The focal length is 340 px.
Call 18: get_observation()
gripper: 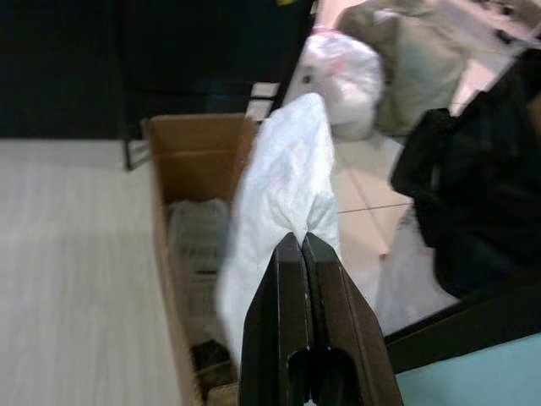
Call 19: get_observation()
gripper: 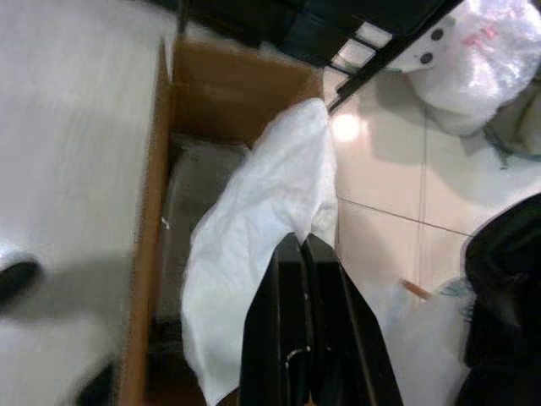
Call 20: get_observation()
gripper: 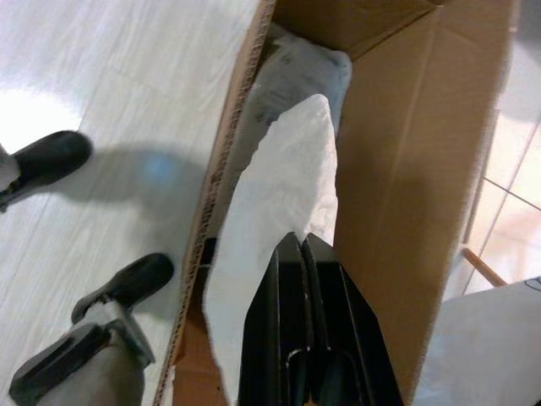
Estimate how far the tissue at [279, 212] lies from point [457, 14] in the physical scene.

It comes to 0.329 m.

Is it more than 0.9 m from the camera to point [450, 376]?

no

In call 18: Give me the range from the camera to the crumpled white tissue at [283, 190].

About 0.120 m from the camera.

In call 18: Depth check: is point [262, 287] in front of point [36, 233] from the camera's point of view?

yes

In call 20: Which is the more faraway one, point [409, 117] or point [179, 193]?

Point [179, 193] sits farther back.

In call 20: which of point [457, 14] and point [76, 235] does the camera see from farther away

Point [76, 235], it's more distant.

